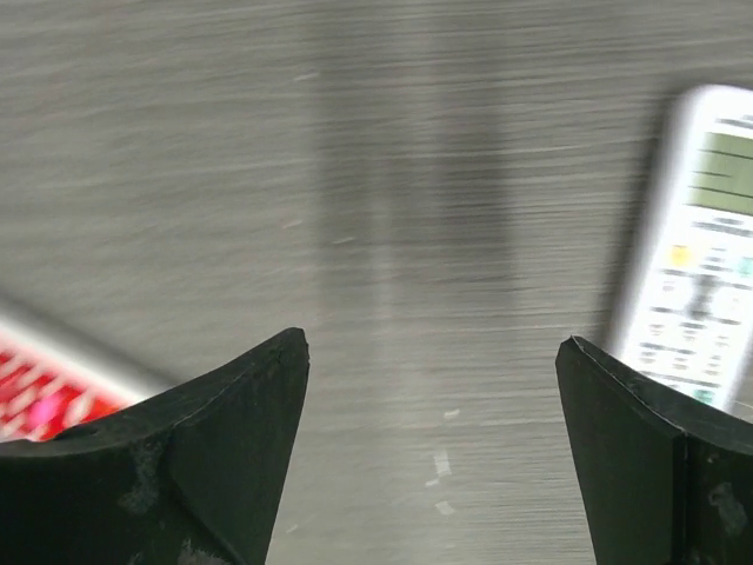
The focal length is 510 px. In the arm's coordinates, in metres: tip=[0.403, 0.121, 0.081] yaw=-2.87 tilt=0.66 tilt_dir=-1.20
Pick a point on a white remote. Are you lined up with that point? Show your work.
White remote: at (745, 150)
Where the gripper would land if lowered vertically: (447, 288)
Offset right in the picture ≈ 0.105 m
Offset up in the picture ≈ 0.056 m
Picture right, in the arm's axes = (cos(yaw), sin(yaw)) = (cos(-2.87), sin(-2.87)) = (-0.963, -0.268)
Picture up, in the arm's axes = (-sin(yaw), cos(yaw)) = (0.268, -0.963)
Move = offset right × picture right + offset up × picture up = 0.105 × (-0.963, -0.268) + 0.056 × (0.268, -0.963) = (-0.086, -0.082) m
Goal = tip + move = (0.403, 0.121) + (-0.086, -0.082) = (0.317, 0.039) m
Distance to move = √((-0.086)² + (-0.082)²) = 0.119 m
Lined up (within 0.02 m)? 0.119 ≥ 0.02, so no
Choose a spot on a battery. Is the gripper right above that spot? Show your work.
Battery: at (32, 379)
Where the gripper would land if lowered vertically: (447, 288)
Offset right in the picture ≈ -0.175 m
Offset up in the picture ≈ -0.037 m
Picture right, in the arm's axes = (cos(yaw), sin(yaw)) = (cos(-2.87), sin(-2.87)) = (-0.963, -0.268)
Picture up, in the arm's axes = (-sin(yaw), cos(yaw)) = (0.268, -0.963)
Move = offset right × picture right + offset up × picture up = -0.175 × (-0.963, -0.268) + (-0.037) × (0.268, -0.963) = (0.159, 0.083) m
Goal = tip + move = (0.403, 0.121) + (0.159, 0.083) = (0.562, 0.204) m
Distance to move = √(0.159² + 0.083²) = 0.179 m
Lined up (within 0.02 m)? 0.179 ≥ 0.02, so no
